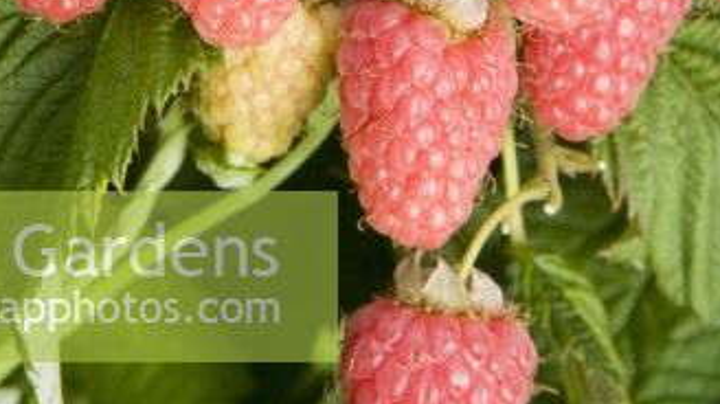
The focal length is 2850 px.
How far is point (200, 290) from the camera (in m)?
0.302
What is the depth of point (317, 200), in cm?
29.4
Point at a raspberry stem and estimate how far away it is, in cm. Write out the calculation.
Pixel: (512, 183)
Edges: (510, 124), (516, 244)
Size in pixels = √((516 − 510)² + (244 − 124)²) = 120 px
Actual size ≈ 1.2 cm
Distance from the camera = focal length × actual size ÷ size in pixels = 2850 × 1.2 ÷ 120 = 28.5 cm
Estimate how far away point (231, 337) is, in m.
0.310
